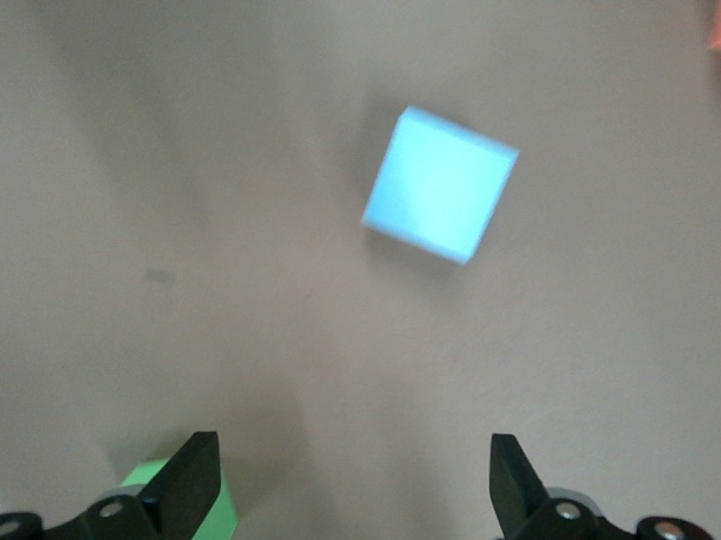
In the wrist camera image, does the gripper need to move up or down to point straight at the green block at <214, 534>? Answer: down
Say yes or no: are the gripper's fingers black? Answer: Yes, they're black
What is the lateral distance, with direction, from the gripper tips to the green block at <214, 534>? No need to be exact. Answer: left 103 millimetres
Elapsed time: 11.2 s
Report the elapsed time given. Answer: 11.2 s
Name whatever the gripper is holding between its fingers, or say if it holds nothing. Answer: Nothing between its fingers
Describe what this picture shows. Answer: A robot gripper's two black fingers are open over a plain greyish surface with a light blue block, a green block partly hidden behind the left finger, and a bit of an orange-red object at the top right edge.
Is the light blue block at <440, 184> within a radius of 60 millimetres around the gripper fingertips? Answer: no
